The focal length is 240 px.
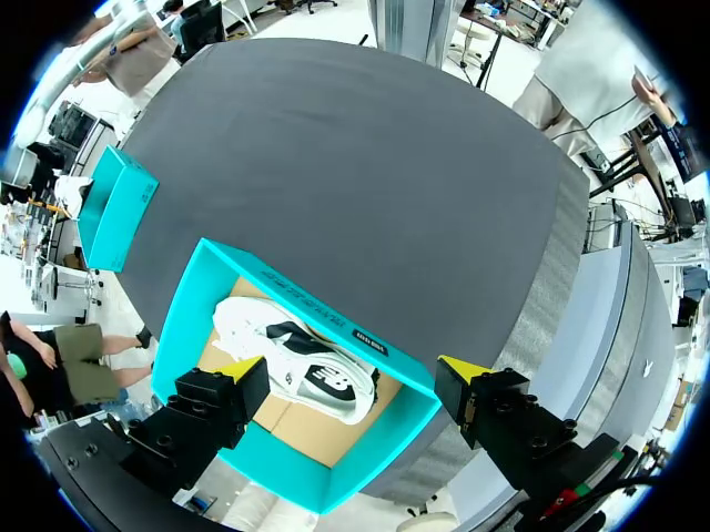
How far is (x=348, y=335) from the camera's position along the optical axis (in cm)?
27.6

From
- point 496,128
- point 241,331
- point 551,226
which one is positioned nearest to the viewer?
point 241,331

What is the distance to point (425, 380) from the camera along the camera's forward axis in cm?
26.3

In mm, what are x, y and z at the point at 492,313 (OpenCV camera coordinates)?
(249, 75, 365)

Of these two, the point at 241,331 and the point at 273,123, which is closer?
the point at 241,331

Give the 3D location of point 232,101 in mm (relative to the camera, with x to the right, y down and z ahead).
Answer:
(-338, -477, 461)

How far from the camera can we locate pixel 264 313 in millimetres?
338

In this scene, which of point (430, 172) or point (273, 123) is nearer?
point (430, 172)

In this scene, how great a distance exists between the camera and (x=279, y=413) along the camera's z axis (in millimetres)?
369

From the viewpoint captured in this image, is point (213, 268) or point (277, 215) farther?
point (277, 215)

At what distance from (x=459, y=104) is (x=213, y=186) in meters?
0.601

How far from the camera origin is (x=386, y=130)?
16.23 inches

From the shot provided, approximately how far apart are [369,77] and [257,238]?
0.475 meters

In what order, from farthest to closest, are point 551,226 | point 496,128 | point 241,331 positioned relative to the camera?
point 496,128 → point 551,226 → point 241,331

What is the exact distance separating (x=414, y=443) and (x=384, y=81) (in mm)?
797

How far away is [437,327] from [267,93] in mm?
672

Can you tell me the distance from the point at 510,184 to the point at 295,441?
0.678 meters

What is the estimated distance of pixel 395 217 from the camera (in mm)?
394

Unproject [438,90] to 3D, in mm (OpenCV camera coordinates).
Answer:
(208, -441, 415)

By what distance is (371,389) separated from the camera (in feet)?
0.937

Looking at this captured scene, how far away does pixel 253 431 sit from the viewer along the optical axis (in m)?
0.344

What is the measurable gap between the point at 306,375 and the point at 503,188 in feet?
1.637

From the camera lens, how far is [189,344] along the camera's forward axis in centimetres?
33.7
